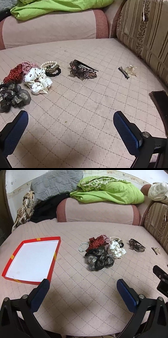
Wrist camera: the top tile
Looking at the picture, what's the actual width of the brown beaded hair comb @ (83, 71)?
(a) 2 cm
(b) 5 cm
b
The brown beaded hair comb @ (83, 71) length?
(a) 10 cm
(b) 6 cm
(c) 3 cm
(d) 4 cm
a
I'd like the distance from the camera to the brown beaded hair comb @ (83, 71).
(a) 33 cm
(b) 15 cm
a
